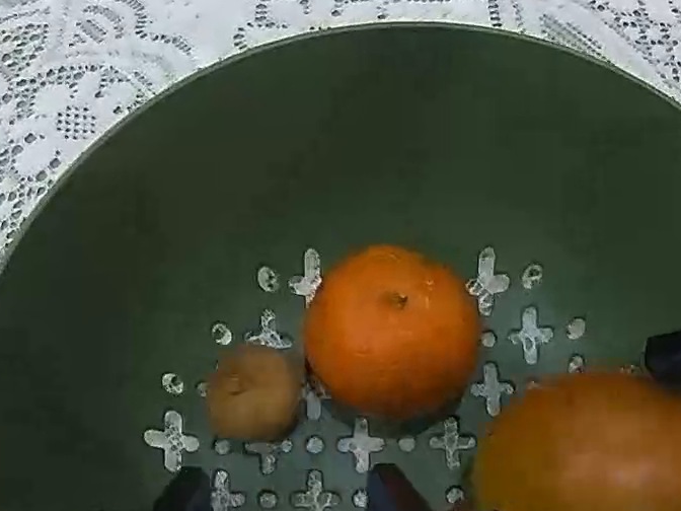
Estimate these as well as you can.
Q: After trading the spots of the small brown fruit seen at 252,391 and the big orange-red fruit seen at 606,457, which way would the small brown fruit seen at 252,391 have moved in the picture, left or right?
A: right
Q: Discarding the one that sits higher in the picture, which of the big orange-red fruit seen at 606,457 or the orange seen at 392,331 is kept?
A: the big orange-red fruit
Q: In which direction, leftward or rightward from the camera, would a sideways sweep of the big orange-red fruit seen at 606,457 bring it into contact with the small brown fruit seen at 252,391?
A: leftward
